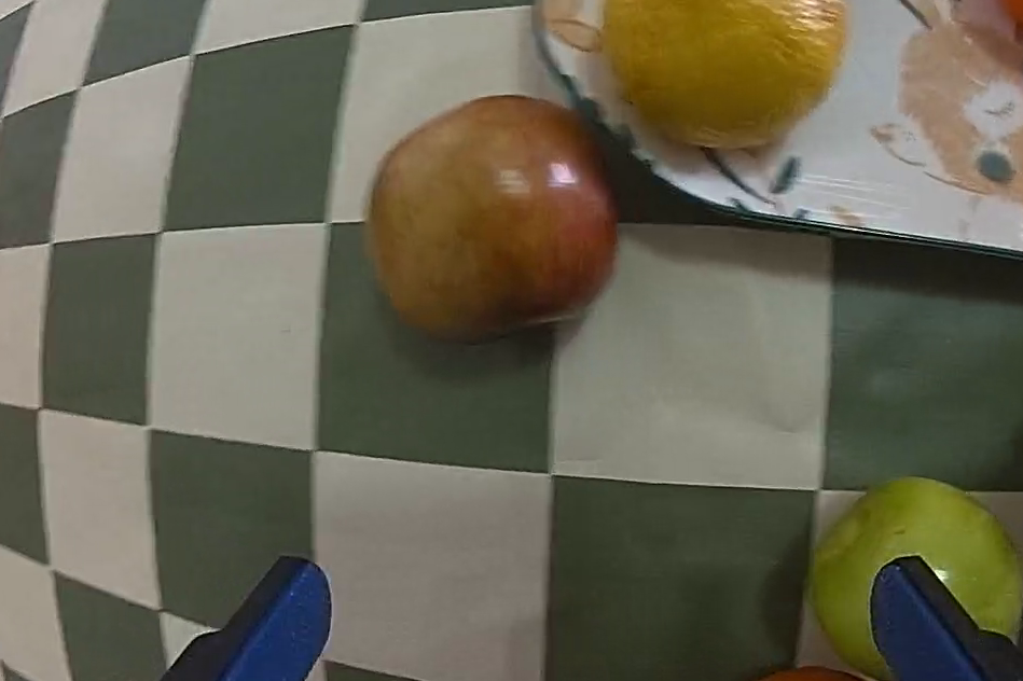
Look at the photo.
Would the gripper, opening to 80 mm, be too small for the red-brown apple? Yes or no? no
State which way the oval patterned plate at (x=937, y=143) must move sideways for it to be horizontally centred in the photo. left
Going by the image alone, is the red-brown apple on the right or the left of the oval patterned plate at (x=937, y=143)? left
